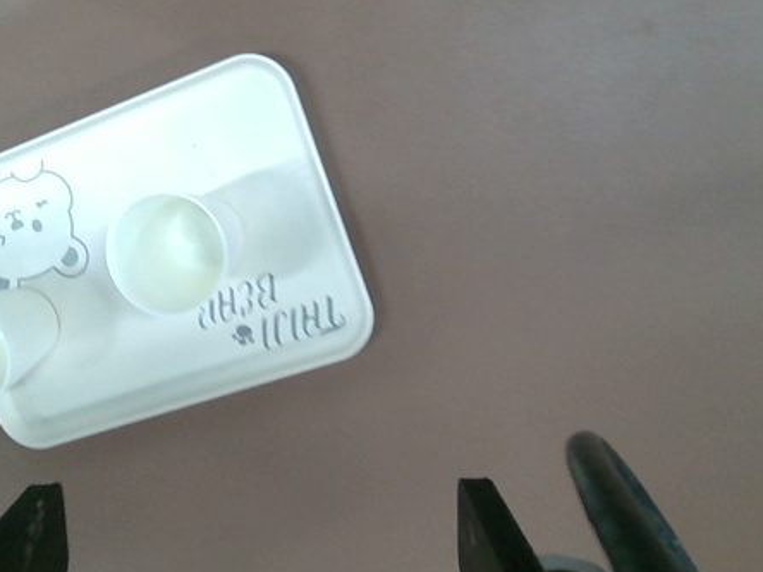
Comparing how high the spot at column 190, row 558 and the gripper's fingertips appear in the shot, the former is lower.
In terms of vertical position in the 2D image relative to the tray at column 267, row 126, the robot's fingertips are further down.
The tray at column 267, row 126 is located 329 millimetres from the end effector's fingertips.
